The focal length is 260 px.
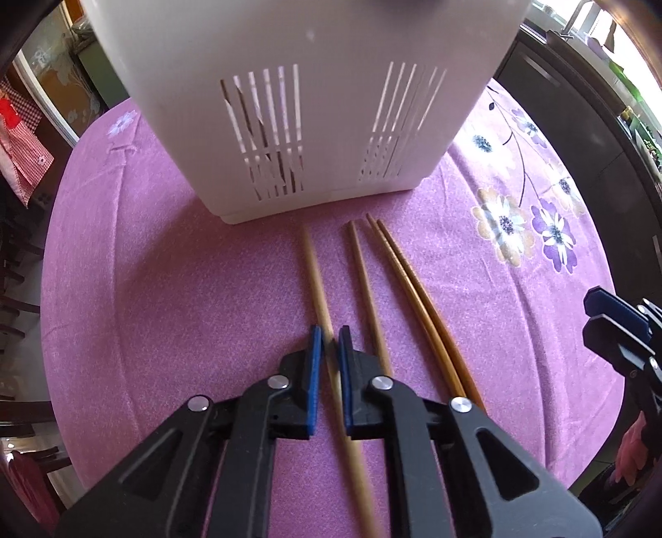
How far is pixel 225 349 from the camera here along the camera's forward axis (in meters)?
0.124

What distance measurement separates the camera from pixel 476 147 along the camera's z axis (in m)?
0.177

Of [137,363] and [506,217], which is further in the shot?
[506,217]

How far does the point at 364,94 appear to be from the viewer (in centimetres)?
7.2

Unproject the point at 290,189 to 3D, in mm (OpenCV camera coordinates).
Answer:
(-19, -41, 123)

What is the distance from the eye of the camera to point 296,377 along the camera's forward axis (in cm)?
8.5

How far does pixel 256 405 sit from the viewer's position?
0.222 feet

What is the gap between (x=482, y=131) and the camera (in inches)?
7.30

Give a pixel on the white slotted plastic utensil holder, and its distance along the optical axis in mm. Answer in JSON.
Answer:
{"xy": [298, 103], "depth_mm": 71}

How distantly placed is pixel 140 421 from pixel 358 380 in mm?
143

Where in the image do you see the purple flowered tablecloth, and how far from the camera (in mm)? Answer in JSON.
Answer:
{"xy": [145, 289], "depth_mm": 131}

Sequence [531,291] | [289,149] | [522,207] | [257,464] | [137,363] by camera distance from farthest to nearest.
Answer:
[522,207] → [531,291] → [137,363] → [289,149] → [257,464]

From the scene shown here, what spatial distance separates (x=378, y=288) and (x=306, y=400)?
0.260 ft

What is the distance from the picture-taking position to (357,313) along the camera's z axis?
0.438ft

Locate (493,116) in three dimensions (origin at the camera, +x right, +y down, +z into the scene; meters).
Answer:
(0.183, -0.171, 0.197)

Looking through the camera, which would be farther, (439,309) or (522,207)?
(522,207)

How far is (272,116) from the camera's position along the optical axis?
0.074m

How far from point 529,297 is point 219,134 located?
20.6 centimetres

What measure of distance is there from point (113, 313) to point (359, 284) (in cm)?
16.4
